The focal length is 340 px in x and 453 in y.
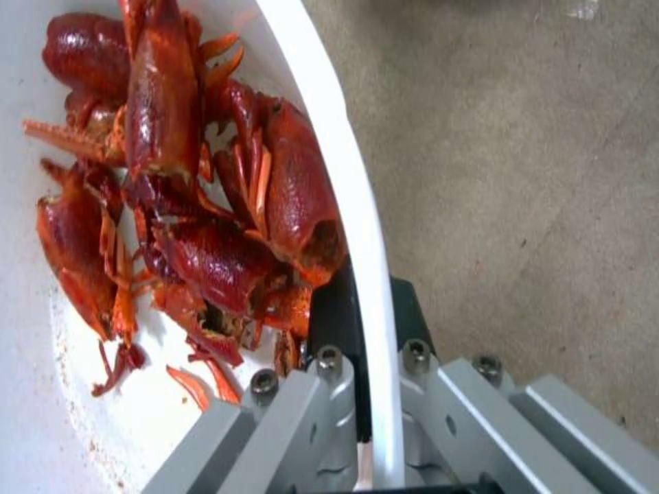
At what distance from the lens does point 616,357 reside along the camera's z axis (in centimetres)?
60.7

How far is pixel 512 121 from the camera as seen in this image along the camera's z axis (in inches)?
25.07

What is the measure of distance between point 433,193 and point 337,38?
337 millimetres

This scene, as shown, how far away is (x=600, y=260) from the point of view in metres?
0.60

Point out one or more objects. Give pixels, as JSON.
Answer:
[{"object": "shrimp", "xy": [206, 226]}]

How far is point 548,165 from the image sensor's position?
0.62 meters

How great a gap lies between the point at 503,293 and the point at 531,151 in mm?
212

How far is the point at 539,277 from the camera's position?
25.12 inches

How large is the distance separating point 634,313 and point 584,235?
130 mm

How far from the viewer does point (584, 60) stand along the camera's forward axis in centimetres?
58.8

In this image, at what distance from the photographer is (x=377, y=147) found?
0.74 metres

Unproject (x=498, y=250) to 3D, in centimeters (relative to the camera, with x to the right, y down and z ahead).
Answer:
(33.4, 0.5, 66.2)

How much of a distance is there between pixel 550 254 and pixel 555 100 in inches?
8.35

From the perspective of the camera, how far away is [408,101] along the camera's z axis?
70.7cm

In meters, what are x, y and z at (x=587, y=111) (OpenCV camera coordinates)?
(0.460, -0.180, 0.592)
